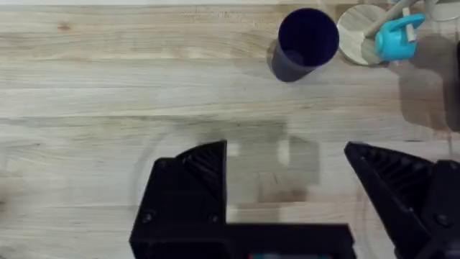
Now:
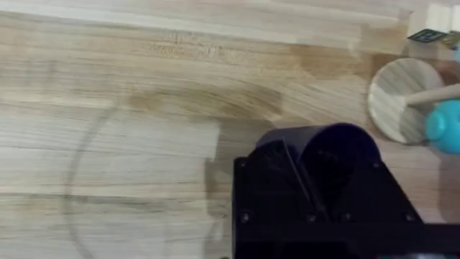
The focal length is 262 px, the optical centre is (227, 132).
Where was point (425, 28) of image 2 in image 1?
out of view
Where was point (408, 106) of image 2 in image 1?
[366, 37]
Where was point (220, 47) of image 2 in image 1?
[225, 12]
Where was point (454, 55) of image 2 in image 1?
out of view
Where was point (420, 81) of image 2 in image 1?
[373, 19]
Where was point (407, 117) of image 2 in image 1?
[366, 46]
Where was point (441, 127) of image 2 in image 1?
[381, 41]
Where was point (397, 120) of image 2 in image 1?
[359, 49]
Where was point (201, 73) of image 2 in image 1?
[214, 30]
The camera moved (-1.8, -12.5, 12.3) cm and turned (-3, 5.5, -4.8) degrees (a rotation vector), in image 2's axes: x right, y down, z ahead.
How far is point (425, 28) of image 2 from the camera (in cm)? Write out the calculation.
Match in image 1: out of view, so can't triangulate
Depth ≈ 29.4 cm
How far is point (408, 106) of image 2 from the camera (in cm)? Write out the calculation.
Match in image 1: (366, 37)
Lens distortion: small
Corrected for the turn = (366, 37) rotated by (3, -5.5, 4.8) degrees = (345, 37)
Disparity in y = 37 - 106 = -69 px
Pixels from centre = 37 - 132 = -95 px
Depth = (focal length × move down - pixels from centre × move ahead) / disparity = (262 × (-12.5) - (-95) × 12.3) / (-69) = (-3275 - (-1168.5)) / (-69) = -2106.5 / (-69) = 30.5 cm
